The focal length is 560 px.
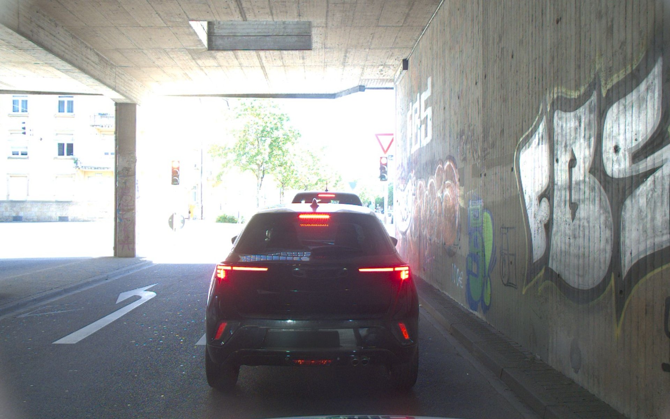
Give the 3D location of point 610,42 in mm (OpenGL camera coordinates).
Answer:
(2061, 1190, -4303)

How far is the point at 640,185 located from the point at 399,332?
2029 millimetres

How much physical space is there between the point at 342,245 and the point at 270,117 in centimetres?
5160

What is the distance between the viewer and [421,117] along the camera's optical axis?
11932 mm

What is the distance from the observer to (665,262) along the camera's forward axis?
364 cm

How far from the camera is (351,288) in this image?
4.38m

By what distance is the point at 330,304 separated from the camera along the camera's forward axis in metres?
4.43

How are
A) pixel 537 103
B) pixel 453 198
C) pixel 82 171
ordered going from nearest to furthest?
pixel 537 103
pixel 453 198
pixel 82 171

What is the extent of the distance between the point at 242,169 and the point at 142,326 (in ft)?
178

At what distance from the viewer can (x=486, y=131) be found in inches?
292

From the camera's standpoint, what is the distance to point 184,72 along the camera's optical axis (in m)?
14.5

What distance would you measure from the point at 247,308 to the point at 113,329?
3435mm

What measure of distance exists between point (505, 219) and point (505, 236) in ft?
0.73

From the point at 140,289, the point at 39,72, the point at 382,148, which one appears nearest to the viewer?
the point at 140,289

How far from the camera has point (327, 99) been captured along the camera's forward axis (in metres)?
17.7

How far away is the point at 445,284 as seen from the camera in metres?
9.73

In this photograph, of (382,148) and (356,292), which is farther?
(382,148)

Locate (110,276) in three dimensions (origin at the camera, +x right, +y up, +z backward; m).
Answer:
(-4.77, -1.38, -11.68)

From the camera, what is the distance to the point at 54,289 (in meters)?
9.44

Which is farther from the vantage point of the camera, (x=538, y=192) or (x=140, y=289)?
(x=140, y=289)

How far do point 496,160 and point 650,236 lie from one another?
11.0 ft

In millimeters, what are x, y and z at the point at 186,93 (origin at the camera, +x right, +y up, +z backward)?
(-4618, 3233, -16914)

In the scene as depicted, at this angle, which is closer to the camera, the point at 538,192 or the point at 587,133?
the point at 587,133
